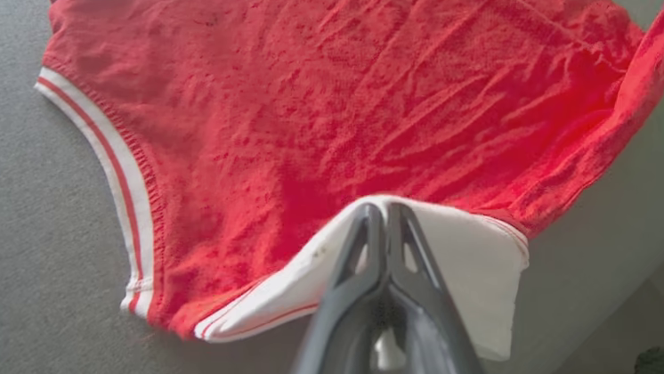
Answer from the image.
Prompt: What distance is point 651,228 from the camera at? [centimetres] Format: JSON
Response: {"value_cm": 30.9}

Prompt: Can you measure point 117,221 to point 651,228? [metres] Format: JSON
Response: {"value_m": 0.360}

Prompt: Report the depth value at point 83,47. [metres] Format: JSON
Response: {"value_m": 0.259}

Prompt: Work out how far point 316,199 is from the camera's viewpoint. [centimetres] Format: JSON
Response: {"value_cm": 24.4}

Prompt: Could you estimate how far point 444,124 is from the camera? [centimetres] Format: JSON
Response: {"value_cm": 27.5}

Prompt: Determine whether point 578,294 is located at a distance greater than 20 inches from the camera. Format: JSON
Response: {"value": false}

